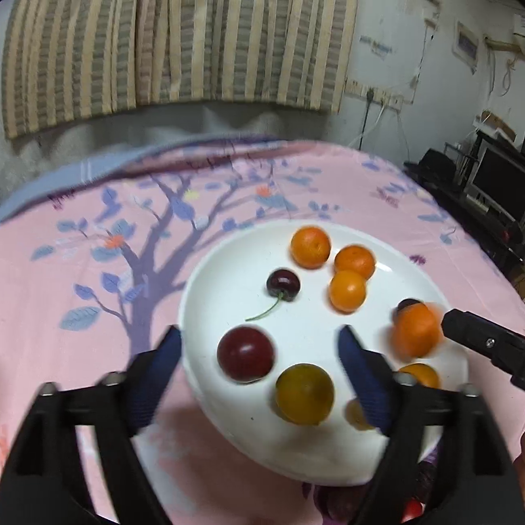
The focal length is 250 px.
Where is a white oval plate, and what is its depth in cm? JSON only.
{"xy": [225, 290], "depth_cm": 21.5}
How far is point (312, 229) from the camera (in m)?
0.251
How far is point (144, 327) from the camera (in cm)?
19.0
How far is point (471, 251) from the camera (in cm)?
33.0
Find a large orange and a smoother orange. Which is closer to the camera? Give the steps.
Large orange: pixel (310, 246), depth: about 24.4 cm
Smoother orange: pixel (346, 290), depth: about 20.7 cm
Compare the depths: 20.7 < 24.4
Closer: smoother orange
